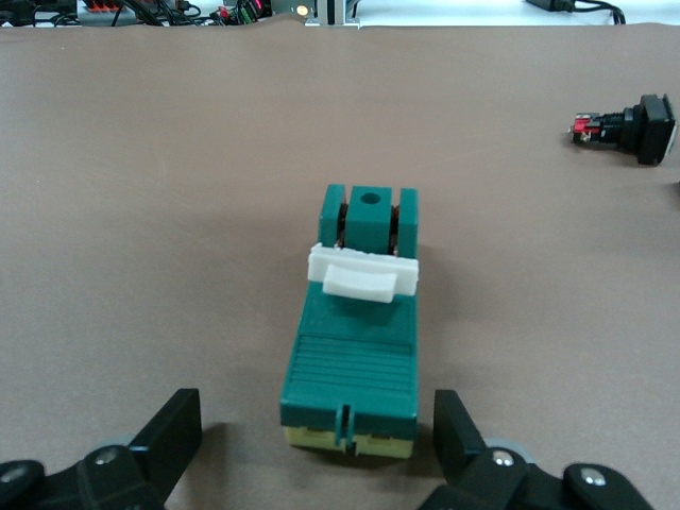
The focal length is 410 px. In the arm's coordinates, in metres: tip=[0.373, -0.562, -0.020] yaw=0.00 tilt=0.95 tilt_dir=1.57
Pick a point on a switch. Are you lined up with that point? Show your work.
Switch: pixel (355, 351)
Spot straight below the gripper: (317, 415)
Gap right in the picture ≈ 0.015 m
Gap up in the picture ≈ 0.002 m
Picture right, in the arm's axes = (cos(yaw), sin(yaw)) = (cos(0.00), sin(0.00)) = (1.000, 0.000)
Picture up, in the arm's axes = (-sin(yaw), cos(yaw)) = (0.000, 1.000)
Move = gap right × picture right + gap up × picture up = 0.015 × (1.000, 0.000) + 0.002 × (0.000, 1.000) = (0.015, 0.002) m
New position = tip + move = (0.373, -0.562) + (0.015, 0.002) = (0.388, -0.560) m
Distance to move = √(0.015² + 0.002²) = 0.015 m
Lined up (within 0.02 m)? 0.015 < 0.02, so yes
